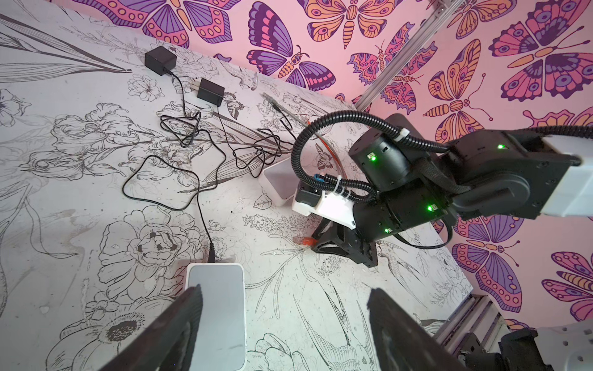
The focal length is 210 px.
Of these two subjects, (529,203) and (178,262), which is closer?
(529,203)

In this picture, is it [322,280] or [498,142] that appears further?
[322,280]

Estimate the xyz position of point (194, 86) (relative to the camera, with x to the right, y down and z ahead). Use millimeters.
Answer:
(-189, -185, 436)

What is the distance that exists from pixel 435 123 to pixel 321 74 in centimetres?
41.1

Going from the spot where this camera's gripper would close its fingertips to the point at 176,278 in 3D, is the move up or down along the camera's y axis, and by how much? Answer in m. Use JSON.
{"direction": "down", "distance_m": 0.057}

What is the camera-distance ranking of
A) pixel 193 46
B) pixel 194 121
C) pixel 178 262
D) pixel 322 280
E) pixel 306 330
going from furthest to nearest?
pixel 193 46
pixel 194 121
pixel 322 280
pixel 306 330
pixel 178 262

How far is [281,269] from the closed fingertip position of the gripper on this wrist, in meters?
0.240

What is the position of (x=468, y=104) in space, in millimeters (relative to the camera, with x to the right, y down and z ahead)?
(553, -213, 623)

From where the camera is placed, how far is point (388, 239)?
502mm

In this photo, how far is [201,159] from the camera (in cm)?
35.4

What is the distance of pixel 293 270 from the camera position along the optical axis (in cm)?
33.2

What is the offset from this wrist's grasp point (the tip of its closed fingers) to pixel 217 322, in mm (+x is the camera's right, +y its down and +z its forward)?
(-73, 93, 133)

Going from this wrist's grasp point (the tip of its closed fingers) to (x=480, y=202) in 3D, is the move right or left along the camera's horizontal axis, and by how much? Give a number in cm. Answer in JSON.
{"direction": "right", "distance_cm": 18.9}

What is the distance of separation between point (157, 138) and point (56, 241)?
0.573ft

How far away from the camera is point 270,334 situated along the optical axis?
10.53 inches

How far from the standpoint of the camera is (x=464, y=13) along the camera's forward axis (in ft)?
2.081

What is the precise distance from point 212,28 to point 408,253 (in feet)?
2.294

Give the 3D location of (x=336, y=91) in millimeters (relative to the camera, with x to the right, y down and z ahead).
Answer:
(201, -325, 808)

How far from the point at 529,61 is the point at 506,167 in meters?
0.603

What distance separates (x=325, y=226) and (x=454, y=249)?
567mm

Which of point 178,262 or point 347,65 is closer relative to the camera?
point 178,262

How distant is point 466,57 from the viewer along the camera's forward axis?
2.058 ft

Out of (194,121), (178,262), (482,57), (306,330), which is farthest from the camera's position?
(482,57)

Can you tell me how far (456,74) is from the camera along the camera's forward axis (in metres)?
0.650

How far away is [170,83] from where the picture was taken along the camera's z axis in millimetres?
412

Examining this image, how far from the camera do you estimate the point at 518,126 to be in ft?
1.778

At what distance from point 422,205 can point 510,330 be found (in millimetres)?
638
